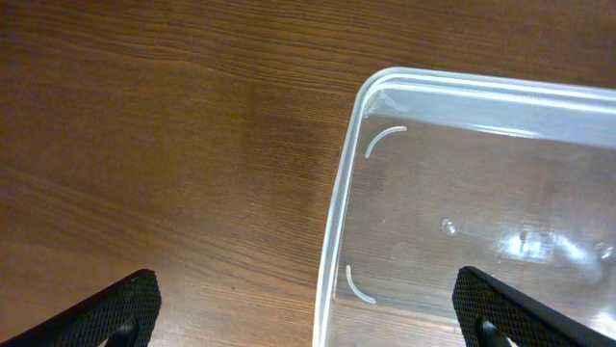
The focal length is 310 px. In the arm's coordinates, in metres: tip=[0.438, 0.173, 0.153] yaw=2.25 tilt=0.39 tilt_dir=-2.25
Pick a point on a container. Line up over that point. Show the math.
Container: pixel (475, 186)
Spot straight below the gripper: (326, 201)
Offset right in the image ~ 0.119 m
Offset up in the image ~ 0.014 m
Image right, in the arm's axes = (cos(yaw), sin(yaw)) = (cos(2.25), sin(2.25)) = (-0.628, 0.778)
Image up, in the arm's axes = (-sin(yaw), cos(yaw)) = (-0.778, -0.628)
Move = offset right * image right + offset up * image up = 0.119 * (-0.628, 0.778) + 0.014 * (-0.778, -0.628) = (-0.086, 0.084) m
Goal = tip + move = (0.438, 0.173) + (-0.086, 0.084) = (0.352, 0.257) m
Distance to move = sqrt((-0.086)**2 + 0.084**2) = 0.120 m
Lined up before moving (within 0.02 m)? 0.120 >= 0.02, so no
